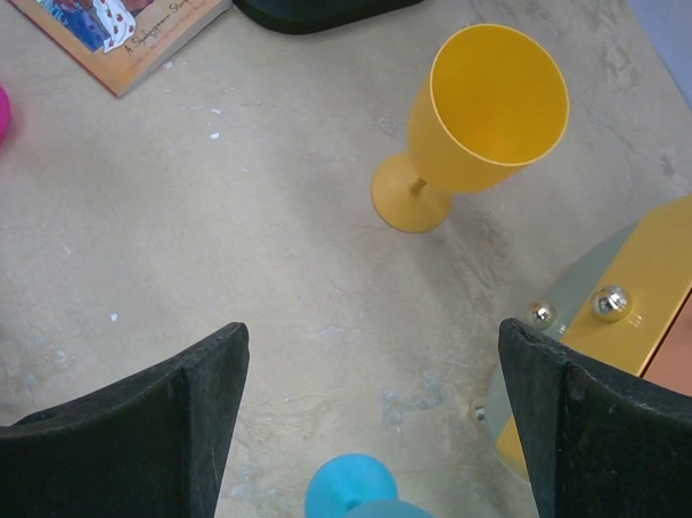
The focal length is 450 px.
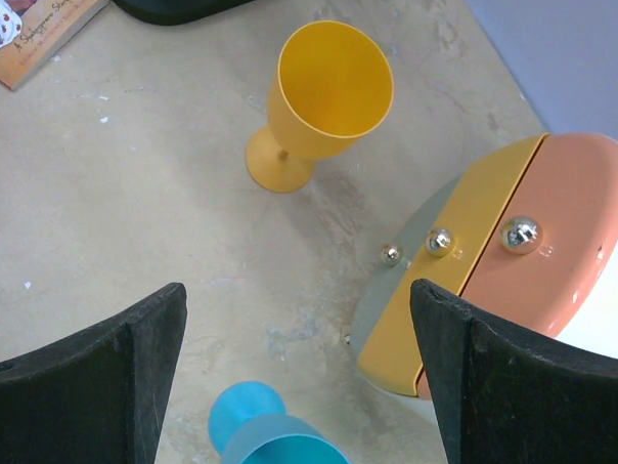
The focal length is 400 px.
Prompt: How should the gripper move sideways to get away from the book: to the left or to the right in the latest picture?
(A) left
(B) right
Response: (B)

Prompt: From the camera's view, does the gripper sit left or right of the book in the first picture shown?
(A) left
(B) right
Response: (B)

